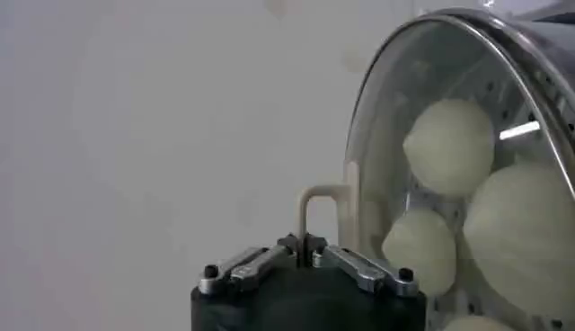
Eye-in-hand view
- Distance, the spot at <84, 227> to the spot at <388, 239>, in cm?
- approx. 52.1 centimeters
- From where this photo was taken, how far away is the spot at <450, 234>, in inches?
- approx. 9.9 inches
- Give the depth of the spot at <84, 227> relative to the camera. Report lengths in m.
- approx. 0.525 meters
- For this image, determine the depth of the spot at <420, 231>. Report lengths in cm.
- approx. 25.5 centimeters
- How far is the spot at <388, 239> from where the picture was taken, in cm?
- approx. 27.2 centimeters
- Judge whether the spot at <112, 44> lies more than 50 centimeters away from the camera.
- yes
